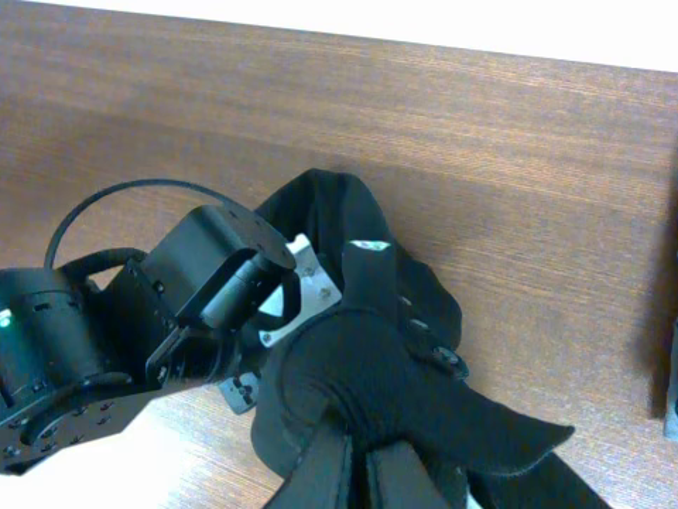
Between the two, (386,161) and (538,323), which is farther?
(386,161)

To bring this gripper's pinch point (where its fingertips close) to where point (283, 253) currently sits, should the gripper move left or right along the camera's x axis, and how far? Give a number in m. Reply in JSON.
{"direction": "left", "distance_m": 0.036}

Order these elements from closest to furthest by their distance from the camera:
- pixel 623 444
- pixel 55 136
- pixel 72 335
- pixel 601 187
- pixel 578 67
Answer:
pixel 72 335 → pixel 623 444 → pixel 601 187 → pixel 578 67 → pixel 55 136

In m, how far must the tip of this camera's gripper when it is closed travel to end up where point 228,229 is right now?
0.161

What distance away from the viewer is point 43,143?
0.614 m

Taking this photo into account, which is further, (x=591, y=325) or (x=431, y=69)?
(x=431, y=69)

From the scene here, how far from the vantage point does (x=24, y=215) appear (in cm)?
59.0

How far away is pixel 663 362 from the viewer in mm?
373

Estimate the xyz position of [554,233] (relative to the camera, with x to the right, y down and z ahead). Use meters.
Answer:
(0.202, -0.019, 0.421)

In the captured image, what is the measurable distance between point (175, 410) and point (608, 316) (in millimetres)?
425

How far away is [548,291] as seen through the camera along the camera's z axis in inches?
16.16

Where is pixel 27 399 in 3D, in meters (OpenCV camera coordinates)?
(-0.125, 0.058, 0.187)

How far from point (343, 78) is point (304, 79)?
0.157 feet

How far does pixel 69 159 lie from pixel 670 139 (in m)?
0.679

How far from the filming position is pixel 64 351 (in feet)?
0.666

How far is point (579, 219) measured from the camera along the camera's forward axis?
41.9cm

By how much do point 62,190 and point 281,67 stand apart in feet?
1.035

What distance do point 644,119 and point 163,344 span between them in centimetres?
46.1

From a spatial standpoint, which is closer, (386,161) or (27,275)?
(27,275)

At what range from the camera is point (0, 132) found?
639 mm

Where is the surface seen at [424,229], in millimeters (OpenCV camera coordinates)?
(86, -25, 455)

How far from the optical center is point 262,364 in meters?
0.358

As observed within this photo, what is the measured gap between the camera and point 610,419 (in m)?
0.373

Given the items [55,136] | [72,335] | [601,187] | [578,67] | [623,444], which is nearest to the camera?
[72,335]

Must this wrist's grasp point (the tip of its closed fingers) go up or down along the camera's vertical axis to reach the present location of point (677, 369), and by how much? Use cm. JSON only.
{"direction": "down", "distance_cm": 5.5}

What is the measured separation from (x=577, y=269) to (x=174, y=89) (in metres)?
0.507

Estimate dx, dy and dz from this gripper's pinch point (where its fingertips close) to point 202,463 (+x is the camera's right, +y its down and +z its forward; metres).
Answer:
(-0.137, 0.170, 0.359)
